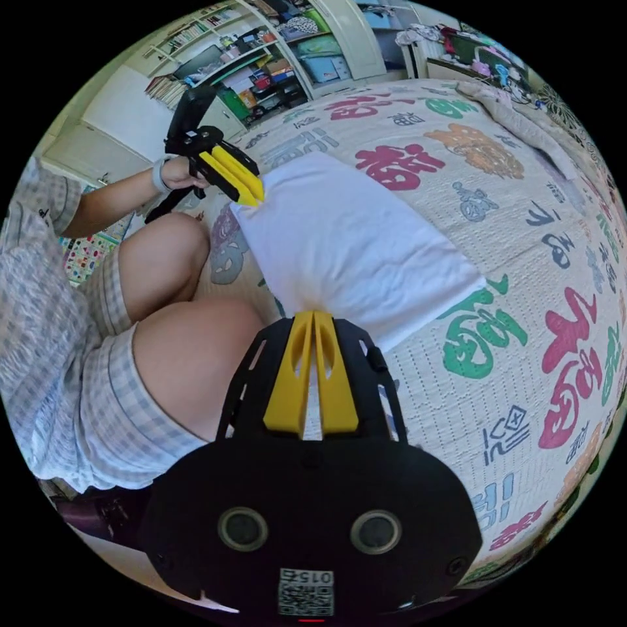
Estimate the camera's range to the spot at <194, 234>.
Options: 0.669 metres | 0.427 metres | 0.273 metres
0.273 metres
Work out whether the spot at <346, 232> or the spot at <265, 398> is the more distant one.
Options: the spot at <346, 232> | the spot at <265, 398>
the spot at <346, 232>
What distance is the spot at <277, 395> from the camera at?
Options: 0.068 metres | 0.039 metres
0.068 metres
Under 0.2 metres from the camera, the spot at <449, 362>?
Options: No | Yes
Yes
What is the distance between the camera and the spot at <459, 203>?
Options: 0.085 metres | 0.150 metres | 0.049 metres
0.150 metres
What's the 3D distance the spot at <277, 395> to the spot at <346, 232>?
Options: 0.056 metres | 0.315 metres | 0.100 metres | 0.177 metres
0.177 metres
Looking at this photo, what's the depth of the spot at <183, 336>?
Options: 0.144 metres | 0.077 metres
0.144 metres
